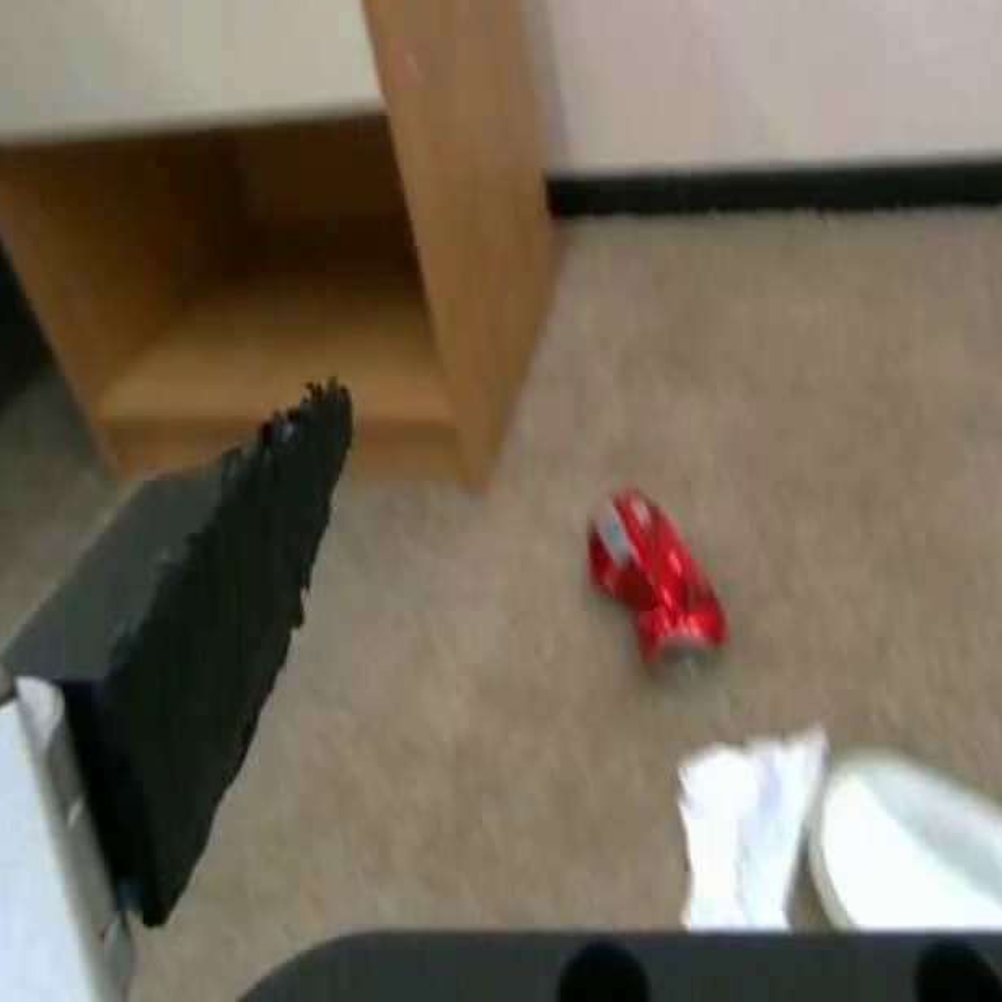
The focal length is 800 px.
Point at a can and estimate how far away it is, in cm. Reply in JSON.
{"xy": [655, 588], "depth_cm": 57.6}
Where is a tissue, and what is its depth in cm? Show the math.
Pixel: (745, 823)
Endpoints: (683, 829), (805, 829)
Span in pixels = 805 - 683 = 122 px
Physical span: about 7.4 cm
Depth = focal length * physical span / span in pixels = 800 * 7.4 / 122 = 48.5 cm
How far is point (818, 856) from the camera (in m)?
0.459
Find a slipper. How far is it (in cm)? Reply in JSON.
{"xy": [955, 856], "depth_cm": 43.6}
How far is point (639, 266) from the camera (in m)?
0.927
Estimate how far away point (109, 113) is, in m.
0.596
